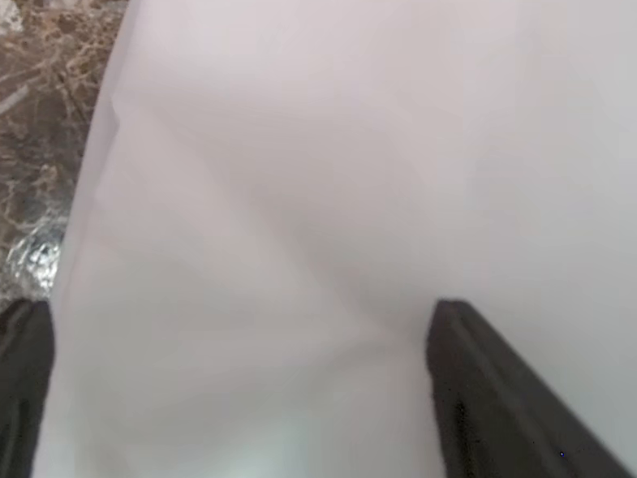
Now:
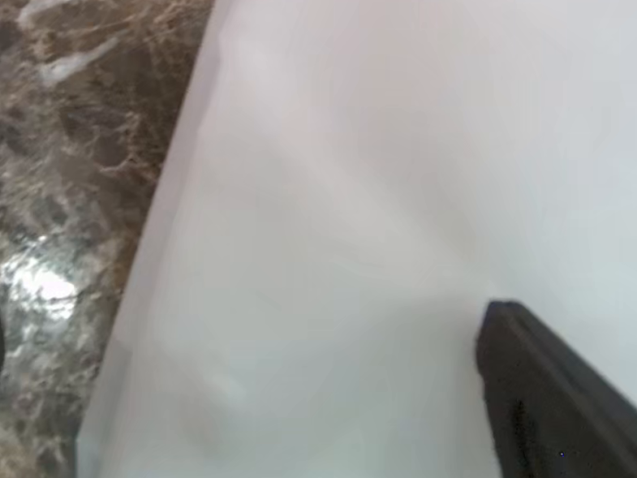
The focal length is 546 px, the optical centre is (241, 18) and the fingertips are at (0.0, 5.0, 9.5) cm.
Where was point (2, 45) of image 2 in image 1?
out of view
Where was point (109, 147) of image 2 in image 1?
[25, 202]
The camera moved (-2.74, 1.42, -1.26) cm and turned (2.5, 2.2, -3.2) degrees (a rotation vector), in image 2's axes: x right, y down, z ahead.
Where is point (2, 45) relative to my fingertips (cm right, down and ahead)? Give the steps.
In image 1: out of view, so can't triangulate
Estimated depth ≈ 15.0 cm
Right of the camera = (x - centre x) × depth / focal length = (2 - 241) × 15.0 / 546 = -6.6 cm
Down from the camera = (y - centre y) × depth / focal length = (45 - 18) × 15.0 / 546 = 0.7 cm
Offset = (right, down, depth) - fingertips = (-6.6, 0.7, 15.0) - (0.0, 5.0, 9.5) = (-6.6, -4.3, 5.5) cm
Is that point where the fingertips would close? no
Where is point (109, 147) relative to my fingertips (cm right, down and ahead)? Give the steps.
In image 1: (25, 202)
Lens distortion: small
With the camera's turn undone = (25, 202) rotated by (-2.5, -2.2, 3.2) degrees = (-14, 219)
Parallax in x = -14 - 109 = -123 px
Pixels from centre = -14 - 241 = -255 px
Depth = (focal length × move right - pixels from centre × move ahead) / parallax = (546 × (-2.74) - (-255) × (-1.26)) / (-123) = (-1496.04 - 321.3) / (-123) = -1817.34 / (-123) = 14.8 cm
Right of the camera ≈ -3.6 cm
Down from the camera ≈ 3.3 cm
Offset = (right, down, depth) - fingertips = (-3.6, 3.3, 14.8) - (0.0, 5.0, 9.5) = (-3.6, -1.7, 5.3) cm
Is that point where the fingertips would close? no
